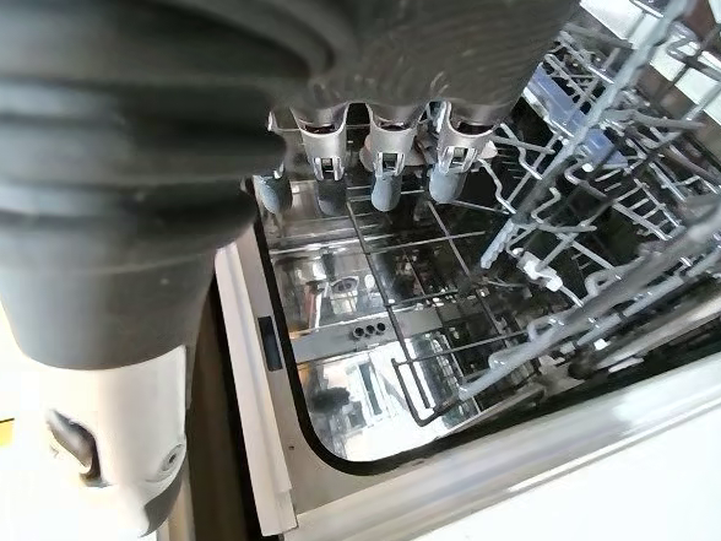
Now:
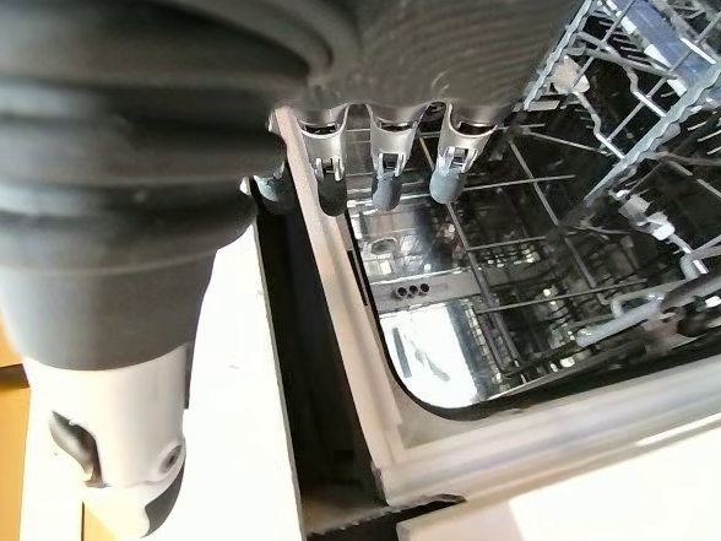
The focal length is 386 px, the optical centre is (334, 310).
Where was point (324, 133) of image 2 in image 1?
on the gripper
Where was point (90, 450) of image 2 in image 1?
on the gripper
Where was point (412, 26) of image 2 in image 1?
on the gripper
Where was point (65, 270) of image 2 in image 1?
on the gripper
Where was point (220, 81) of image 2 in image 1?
on the gripper
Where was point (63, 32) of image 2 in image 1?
on the gripper
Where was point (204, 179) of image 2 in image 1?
on the gripper
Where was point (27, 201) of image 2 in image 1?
on the gripper
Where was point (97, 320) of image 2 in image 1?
on the gripper
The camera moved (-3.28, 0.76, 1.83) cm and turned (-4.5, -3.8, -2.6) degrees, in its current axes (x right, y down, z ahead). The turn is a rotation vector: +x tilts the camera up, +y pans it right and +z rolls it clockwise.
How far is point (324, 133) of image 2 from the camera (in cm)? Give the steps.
Match in image 1: it moves with the camera, so can't triangulate
Estimated depth ≈ 14.3 cm
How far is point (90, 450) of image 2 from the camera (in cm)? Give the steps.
Match in image 1: it moves with the camera, so can't triangulate
Estimated depth ≈ 6.6 cm
